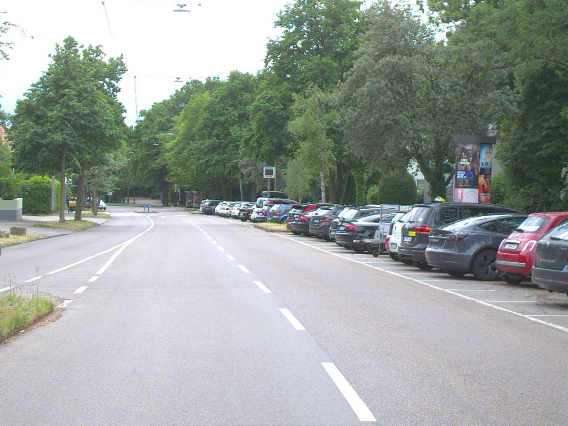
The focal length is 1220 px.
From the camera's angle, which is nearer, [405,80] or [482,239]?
[482,239]

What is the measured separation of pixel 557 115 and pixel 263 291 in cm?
3291

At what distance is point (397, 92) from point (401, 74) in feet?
4.38

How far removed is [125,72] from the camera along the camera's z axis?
72336mm

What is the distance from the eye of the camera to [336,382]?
33.8ft

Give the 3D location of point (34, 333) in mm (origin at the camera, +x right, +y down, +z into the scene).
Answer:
(-2757, 1318, 13403)

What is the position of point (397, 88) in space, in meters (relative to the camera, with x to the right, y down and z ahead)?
(4.46, -4.87, 48.01)

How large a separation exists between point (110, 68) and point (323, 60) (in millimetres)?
13039

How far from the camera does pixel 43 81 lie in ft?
209

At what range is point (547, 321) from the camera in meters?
17.0

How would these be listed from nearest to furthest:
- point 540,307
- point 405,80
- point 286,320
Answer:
point 286,320 < point 540,307 < point 405,80

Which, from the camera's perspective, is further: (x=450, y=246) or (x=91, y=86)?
(x=91, y=86)

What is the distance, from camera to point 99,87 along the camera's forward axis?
61980 mm

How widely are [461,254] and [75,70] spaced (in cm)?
4040

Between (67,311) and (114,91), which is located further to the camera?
(114,91)

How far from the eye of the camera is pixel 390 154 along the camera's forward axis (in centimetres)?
5225

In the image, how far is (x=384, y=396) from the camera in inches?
379

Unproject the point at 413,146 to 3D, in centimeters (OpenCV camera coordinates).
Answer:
(506, -257, 4750)

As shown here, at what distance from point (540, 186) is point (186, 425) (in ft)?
164

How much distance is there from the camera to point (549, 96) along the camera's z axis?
5413 cm

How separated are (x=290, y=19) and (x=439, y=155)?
26.7 metres

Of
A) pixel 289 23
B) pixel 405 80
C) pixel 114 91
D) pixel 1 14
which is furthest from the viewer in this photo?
pixel 289 23

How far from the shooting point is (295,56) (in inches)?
3014
